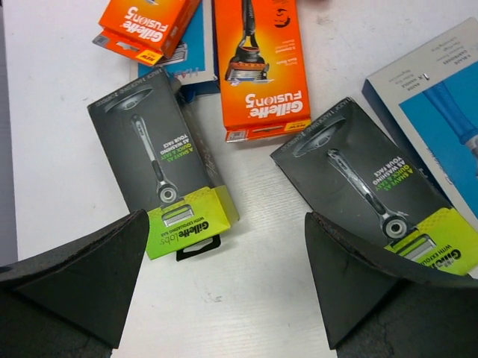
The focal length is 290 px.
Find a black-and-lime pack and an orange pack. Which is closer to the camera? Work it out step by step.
Black-and-lime pack: at (354, 177), depth: about 27.1 cm
Orange pack: at (264, 96), depth: about 33.5 cm
Comparison: 27.1 < 33.5
Closer to the camera: black-and-lime pack
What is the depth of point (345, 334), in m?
0.094
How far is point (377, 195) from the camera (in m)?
0.264
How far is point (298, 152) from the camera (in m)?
0.286
